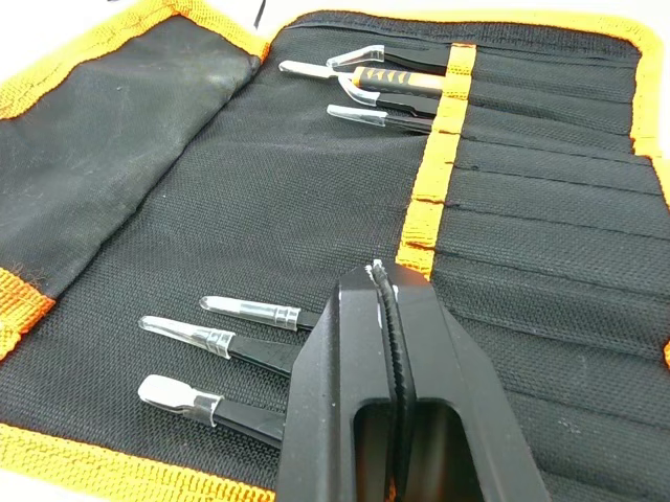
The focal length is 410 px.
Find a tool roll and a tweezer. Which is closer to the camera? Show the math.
Tool roll: pixel (180, 173), depth ~ 14.9 cm
Tweezer: pixel (426, 60), depth ~ 17.5 cm
Depths: 14.9 < 17.5
Answer: tool roll
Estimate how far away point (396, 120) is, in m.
0.16
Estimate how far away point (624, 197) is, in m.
0.13
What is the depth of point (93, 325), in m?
0.12
